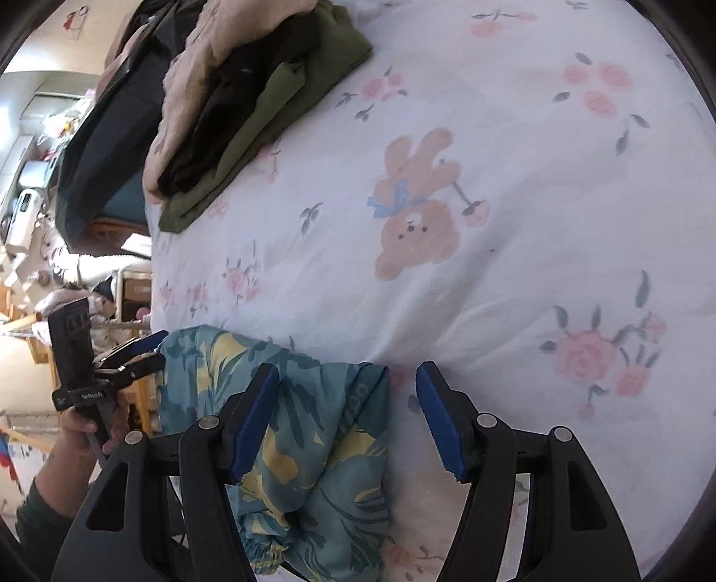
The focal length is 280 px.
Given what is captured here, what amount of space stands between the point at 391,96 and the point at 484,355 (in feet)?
0.463

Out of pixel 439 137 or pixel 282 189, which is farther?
pixel 282 189

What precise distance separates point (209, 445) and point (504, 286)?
113mm

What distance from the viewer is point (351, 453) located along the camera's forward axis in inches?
4.15

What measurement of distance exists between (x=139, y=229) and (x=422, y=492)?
568 millimetres

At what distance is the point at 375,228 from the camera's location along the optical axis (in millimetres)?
130

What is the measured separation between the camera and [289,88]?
14.0cm

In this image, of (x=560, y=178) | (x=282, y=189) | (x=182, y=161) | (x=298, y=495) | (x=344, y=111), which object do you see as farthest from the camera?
(x=182, y=161)

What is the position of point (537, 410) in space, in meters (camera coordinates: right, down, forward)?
(0.072, 0.042, 0.080)

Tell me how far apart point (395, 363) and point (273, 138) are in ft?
0.626

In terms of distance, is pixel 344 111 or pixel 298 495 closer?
pixel 298 495

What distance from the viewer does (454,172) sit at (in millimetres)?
104

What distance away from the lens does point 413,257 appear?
0.117m

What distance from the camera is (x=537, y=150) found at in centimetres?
7.9

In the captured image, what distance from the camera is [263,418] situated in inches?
3.59

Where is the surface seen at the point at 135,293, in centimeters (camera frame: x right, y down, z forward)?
(-168.7, -4.4, 171.8)

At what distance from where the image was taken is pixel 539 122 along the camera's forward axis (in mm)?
77

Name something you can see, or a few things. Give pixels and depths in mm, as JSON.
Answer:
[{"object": "pants", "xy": [313, 425], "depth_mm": 105}]
